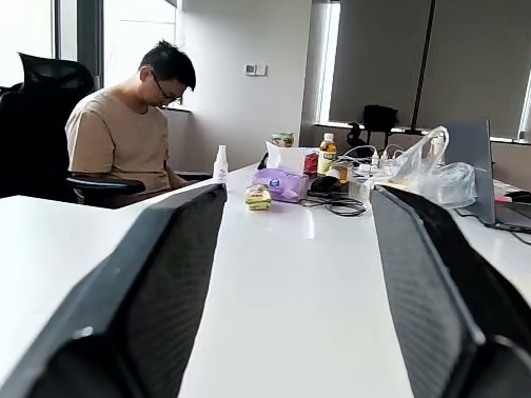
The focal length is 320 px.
After a top-bottom mirror of this image, would the plastic bag seen at (447, 185) sit in the left or right half? -> right
If this photo were printed and then turned round through a half circle, which side would the plastic bag seen at (447, 185) be on, right or left? -> left
